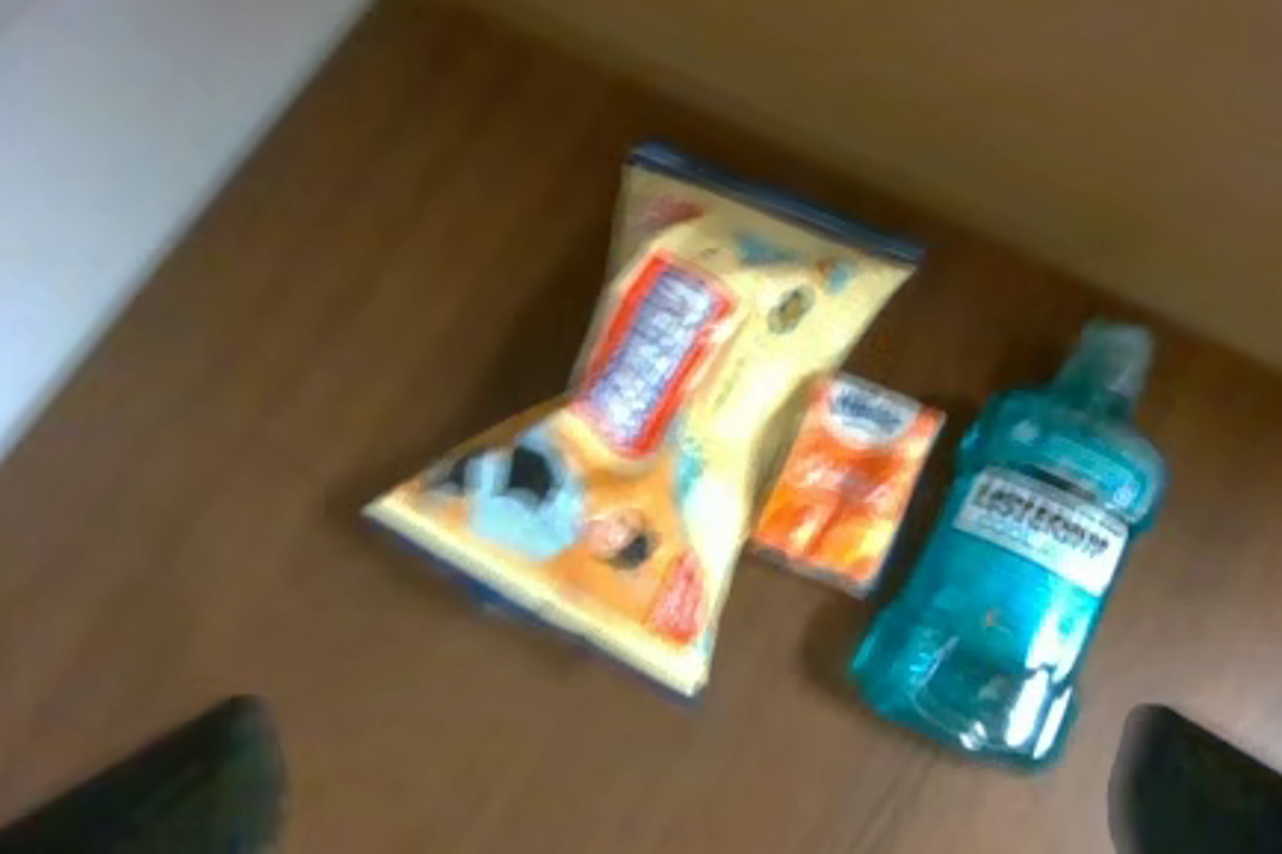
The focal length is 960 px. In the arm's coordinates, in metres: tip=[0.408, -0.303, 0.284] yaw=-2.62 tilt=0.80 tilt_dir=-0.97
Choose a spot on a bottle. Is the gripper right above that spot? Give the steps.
Bottle: at (970, 657)
Spot straight below the gripper: (756, 763)
Error right in the image ≈ 0.077 m
Error up in the image ≈ 0.036 m
Image right, in the arm's axes = (cos(yaw), sin(yaw)) = (cos(-2.62), sin(-2.62)) = (-0.867, -0.498)
Image up, in the arm's axes = (-sin(yaw), cos(yaw)) = (0.498, -0.867)
Move = error right × image right + error up × image up = 0.077 × (-0.867, -0.498) + 0.036 × (0.498, -0.867) = (-0.049, -0.070) m
Goal = tip + move = (0.408, -0.303) + (-0.049, -0.070) = (0.359, -0.373) m
Length of the move = √((-0.049)² + (-0.070)²) = 0.085 m
Lined up (within 0.02 m)? 0.085 ≥ 0.02, so no
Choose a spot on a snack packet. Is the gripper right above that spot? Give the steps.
Snack packet: at (589, 509)
Spot straight below the gripper: (756, 763)
Error right in the image ≈ -0.056 m
Error up in the image ≈ 0.082 m
Image right, in the arm's axes = (cos(yaw), sin(yaw)) = (cos(-2.62), sin(-2.62)) = (-0.867, -0.498)
Image up, in the arm's axes = (-sin(yaw), cos(yaw)) = (0.498, -0.867)
Move = error right × image right + error up × image up = -0.056 × (-0.867, -0.498) + 0.082 × (0.498, -0.867) = (0.089, -0.043) m
Goal = tip + move = (0.408, -0.303) + (0.089, -0.043) = (0.497, -0.346) m
Length of the move = √(0.089² + (-0.043)²) = 0.099 m
Lined up (within 0.02 m)? 0.099 ≥ 0.02, so no
